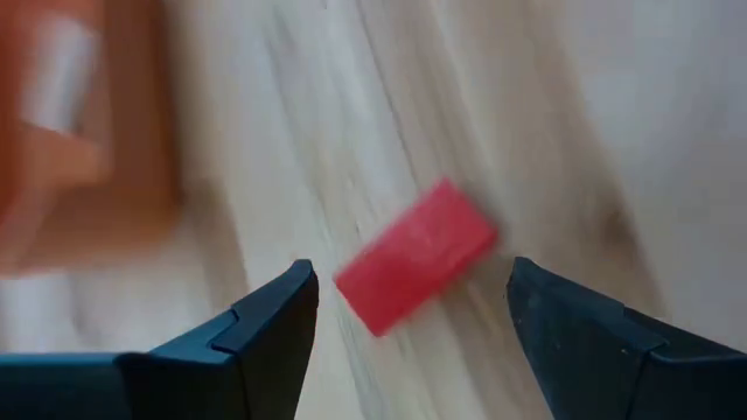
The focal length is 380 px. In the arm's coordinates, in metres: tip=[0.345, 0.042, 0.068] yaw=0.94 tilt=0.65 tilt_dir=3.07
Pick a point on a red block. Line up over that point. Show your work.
Red block: at (439, 237)
Where the gripper would land: (438, 280)
Error right in the image ≈ 0.001 m
Error up in the image ≈ 0.016 m
Image right, in the arm's axes = (cos(yaw), sin(yaw)) = (cos(0.94), sin(0.94)) = (0.590, 0.808)
Image up, in the arm's axes = (-sin(yaw), cos(yaw)) = (-0.808, 0.590)
Move = error right × image right + error up × image up = 0.001 × (0.590, 0.808) + 0.016 × (-0.808, 0.590) = (-0.012, 0.010) m
New position = tip + move = (0.345, 0.042) + (-0.012, 0.010) = (0.333, 0.052) m
Length of the move = √((-0.012)² + 0.010²) = 0.016 m
Lined up to begin with (within 0.02 m)? 0.016 < 0.02, so yes
